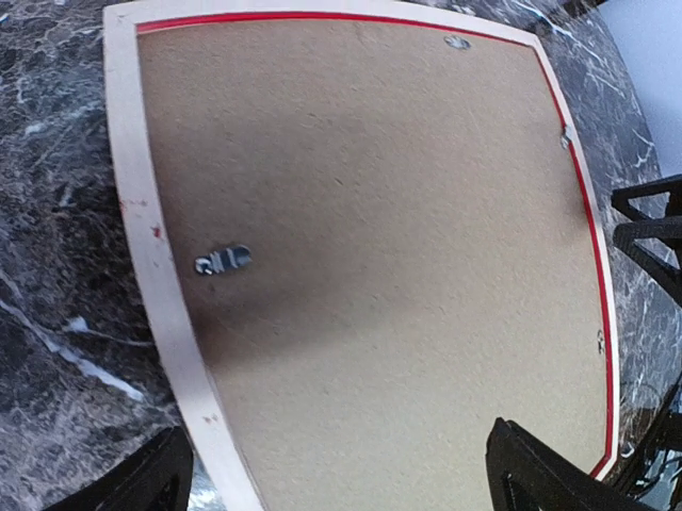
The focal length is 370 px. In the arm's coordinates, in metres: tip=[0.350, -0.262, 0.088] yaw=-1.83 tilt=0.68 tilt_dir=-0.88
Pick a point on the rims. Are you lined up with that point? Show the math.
Rims: at (221, 261)
Spot straight below the gripper: (279, 399)
Gap right in the picture ≈ -0.025 m
Gap up in the picture ≈ 0.058 m
Picture right, in the arm's axes = (cos(yaw), sin(yaw)) = (cos(-1.83), sin(-1.83)) = (-0.256, -0.967)
Picture up, in the arm's axes = (-sin(yaw), cos(yaw)) = (0.967, -0.256)
Move = gap right × picture right + gap up × picture up = -0.025 × (-0.256, -0.967) + 0.058 × (0.967, -0.256) = (0.062, 0.009) m
Goal = tip + move = (0.350, -0.262) + (0.062, 0.009) = (0.412, -0.253) m
Length of the move = √(0.062² + 0.009²) = 0.063 m
Lined up (within 0.02 m)? 0.063 ≥ 0.02, so no
